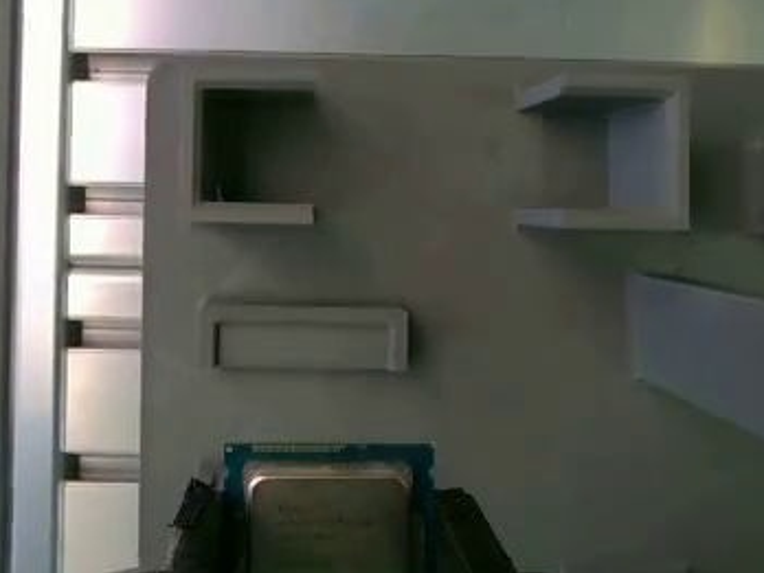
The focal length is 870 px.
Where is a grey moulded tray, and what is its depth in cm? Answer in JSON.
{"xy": [613, 128], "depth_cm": 25.0}
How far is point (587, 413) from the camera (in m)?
0.253
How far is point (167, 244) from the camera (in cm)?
25.2
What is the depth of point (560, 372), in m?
0.253
